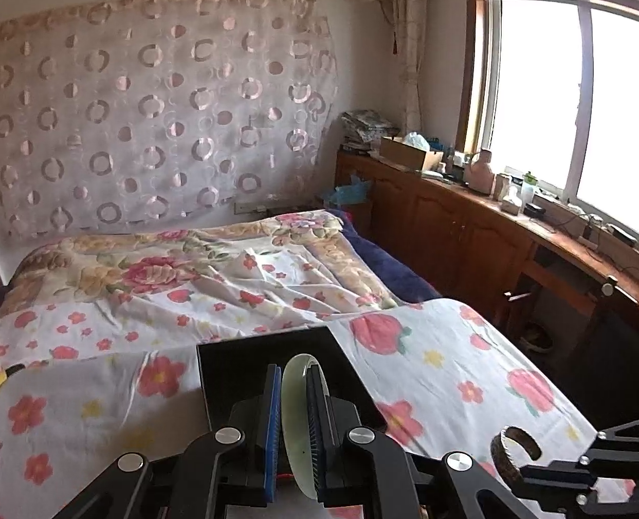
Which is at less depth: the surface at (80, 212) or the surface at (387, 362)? surface at (387, 362)
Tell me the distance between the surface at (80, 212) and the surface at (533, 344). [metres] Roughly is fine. 2.6
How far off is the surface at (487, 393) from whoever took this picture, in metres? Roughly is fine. 0.3
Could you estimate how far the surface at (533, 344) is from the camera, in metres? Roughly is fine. 1.3
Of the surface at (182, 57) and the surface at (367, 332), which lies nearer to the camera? surface at (367, 332)
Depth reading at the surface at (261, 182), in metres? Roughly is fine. 2.1
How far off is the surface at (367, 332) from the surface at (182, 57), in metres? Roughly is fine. 1.9
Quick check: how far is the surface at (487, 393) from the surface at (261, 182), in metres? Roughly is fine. 2.0
